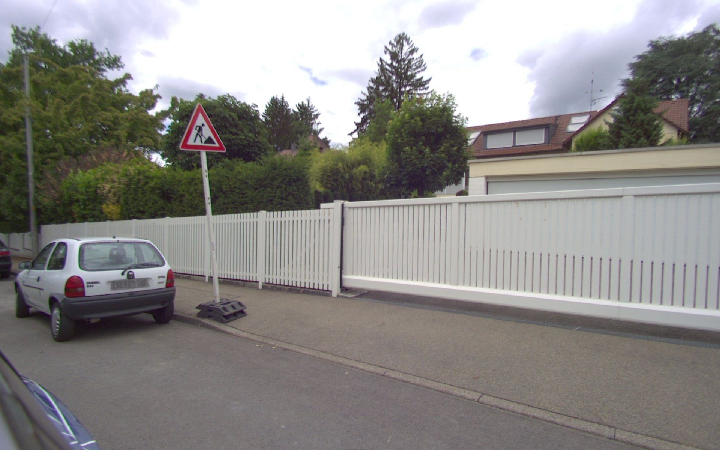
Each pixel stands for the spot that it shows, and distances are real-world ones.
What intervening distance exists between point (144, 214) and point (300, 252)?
7220 millimetres

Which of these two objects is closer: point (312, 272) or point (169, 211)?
point (312, 272)

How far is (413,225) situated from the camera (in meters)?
6.12

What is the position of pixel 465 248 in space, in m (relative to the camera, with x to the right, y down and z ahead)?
(1.65, 0.35, 5.57)

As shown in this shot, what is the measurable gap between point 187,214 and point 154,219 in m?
2.99

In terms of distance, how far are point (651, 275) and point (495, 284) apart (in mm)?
1767

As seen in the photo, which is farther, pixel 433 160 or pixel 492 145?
pixel 492 145

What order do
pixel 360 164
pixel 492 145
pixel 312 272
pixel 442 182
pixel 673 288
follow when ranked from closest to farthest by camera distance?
pixel 673 288 < pixel 312 272 < pixel 442 182 < pixel 492 145 < pixel 360 164

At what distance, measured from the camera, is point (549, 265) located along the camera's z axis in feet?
16.1

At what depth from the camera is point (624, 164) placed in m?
9.33

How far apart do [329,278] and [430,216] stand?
2.27 m

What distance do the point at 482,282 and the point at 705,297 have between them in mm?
2380

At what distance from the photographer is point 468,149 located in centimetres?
1577

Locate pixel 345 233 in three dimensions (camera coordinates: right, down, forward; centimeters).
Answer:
(-16, 17, 699)

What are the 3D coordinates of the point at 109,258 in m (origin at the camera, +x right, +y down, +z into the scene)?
(-4.25, 0.59, 6.49)

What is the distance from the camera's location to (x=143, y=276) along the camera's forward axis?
18.4 ft

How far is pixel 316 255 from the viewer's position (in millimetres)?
7232

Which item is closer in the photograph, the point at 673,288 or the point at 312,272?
the point at 673,288

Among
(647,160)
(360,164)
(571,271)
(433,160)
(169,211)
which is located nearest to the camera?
(571,271)

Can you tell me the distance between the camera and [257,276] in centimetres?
828

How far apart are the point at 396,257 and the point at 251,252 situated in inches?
144

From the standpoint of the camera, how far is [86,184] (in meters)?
14.2

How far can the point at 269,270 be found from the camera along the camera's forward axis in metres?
8.12
